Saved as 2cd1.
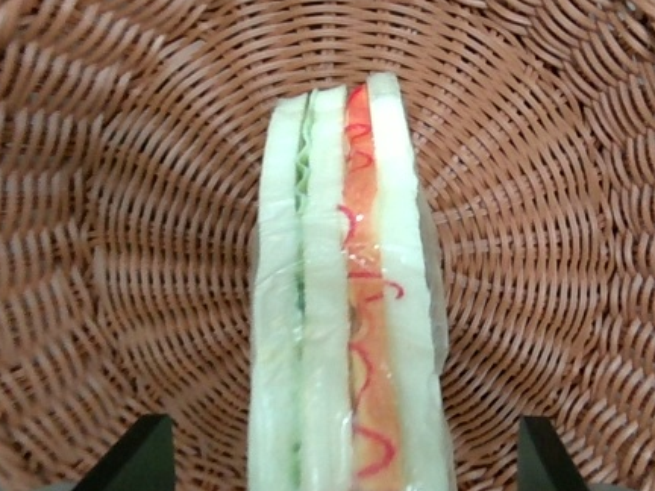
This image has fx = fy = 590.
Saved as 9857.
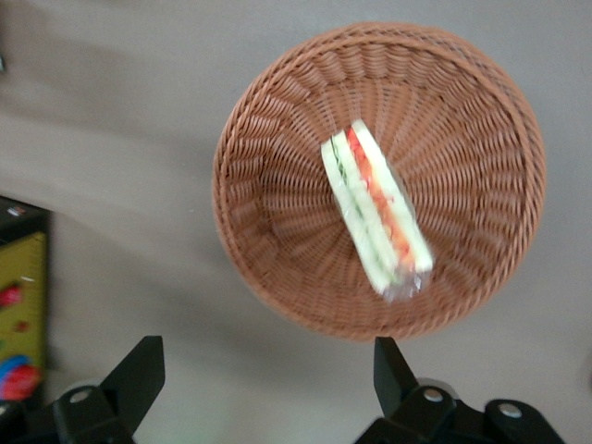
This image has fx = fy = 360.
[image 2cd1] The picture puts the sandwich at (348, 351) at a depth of 149 millimeters.
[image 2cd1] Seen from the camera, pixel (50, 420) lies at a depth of 240 millimeters.
